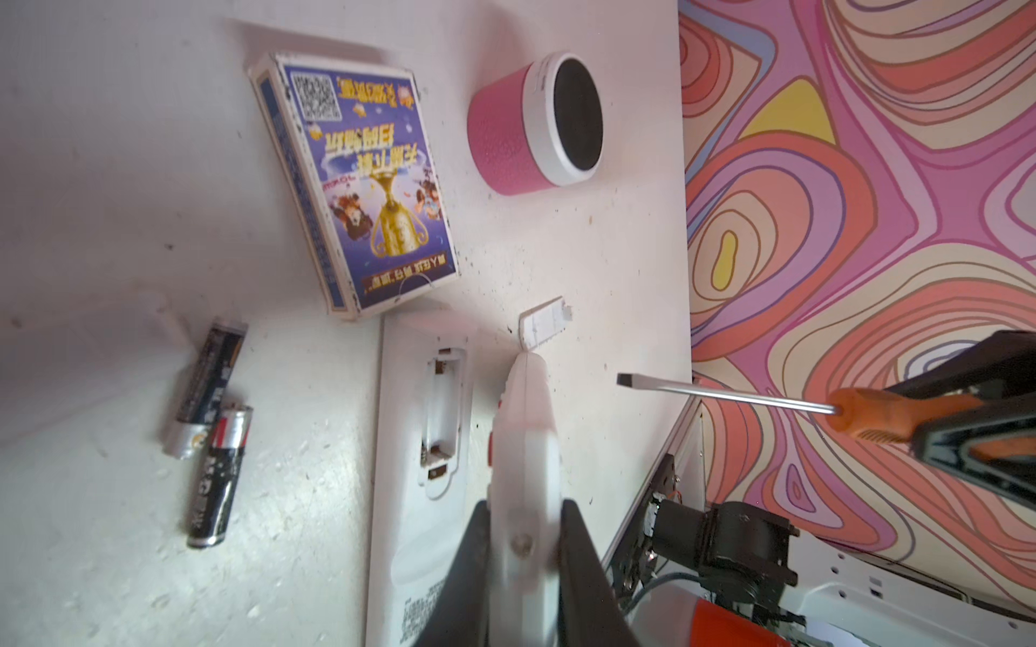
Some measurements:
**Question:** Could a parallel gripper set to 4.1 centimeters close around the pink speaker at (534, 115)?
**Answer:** no

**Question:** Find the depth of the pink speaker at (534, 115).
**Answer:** around 18.1 centimeters

